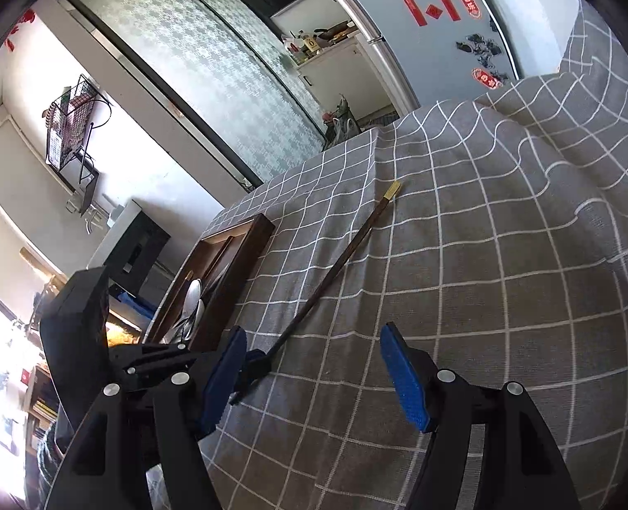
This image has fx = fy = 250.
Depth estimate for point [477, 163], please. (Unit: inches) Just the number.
7.1

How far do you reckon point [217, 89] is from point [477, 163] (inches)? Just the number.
46.4

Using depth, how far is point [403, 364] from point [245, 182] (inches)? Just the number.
40.0

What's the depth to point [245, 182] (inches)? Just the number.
39.0

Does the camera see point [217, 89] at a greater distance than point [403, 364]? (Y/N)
Y

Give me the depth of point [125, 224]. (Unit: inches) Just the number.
32.2

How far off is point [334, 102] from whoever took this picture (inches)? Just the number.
70.2

